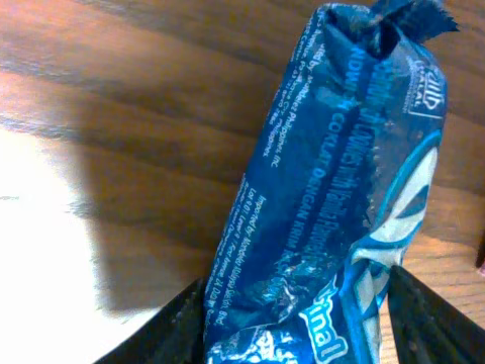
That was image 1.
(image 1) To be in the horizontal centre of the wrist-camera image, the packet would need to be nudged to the left.
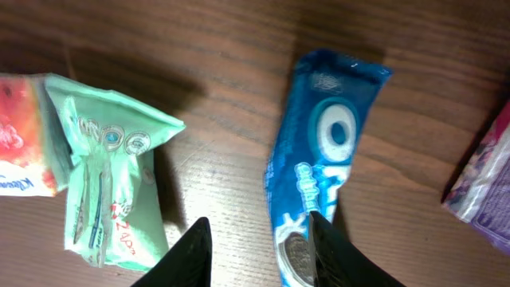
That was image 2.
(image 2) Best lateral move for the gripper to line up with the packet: right.
